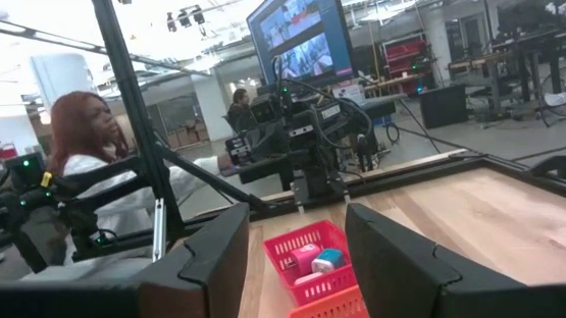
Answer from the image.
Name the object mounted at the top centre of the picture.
A large display screen.

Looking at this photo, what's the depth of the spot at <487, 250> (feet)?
1.5 ft

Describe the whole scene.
Two dark gripper fingers reach over a light wooden tabletop, where a pink basket holds a few small items beside an orange container. Behind them are black robotic equipment and a dark metal frame, with a person with reddish hair on the left and another person farther back. A big screen hangs over a bright, cluttered indoor workspace.

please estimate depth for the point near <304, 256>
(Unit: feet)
1.6 ft

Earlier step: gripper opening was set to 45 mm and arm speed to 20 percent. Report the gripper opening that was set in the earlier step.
The gripper opening was set to 45 mm.

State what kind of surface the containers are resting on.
They are resting on a light wooden tabletop.

